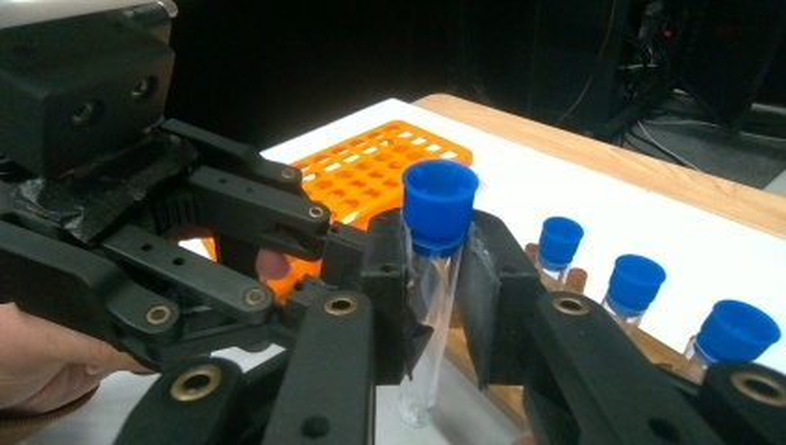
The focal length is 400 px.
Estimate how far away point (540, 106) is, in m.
1.630
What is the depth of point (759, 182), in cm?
136.5
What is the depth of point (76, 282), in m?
0.101
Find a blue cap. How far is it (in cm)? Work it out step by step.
Pixel: (440, 182)
Edge pixels: (440, 160), (440, 256)
Size in the image = 256 - 160 = 96 px
True size ≈ 1.9 cm
Distance from the camera = focal length · true size / size in the image = 400 · 1.9 / 96 = 7.9 cm
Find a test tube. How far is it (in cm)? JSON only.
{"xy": [636, 279], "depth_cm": 13.9}
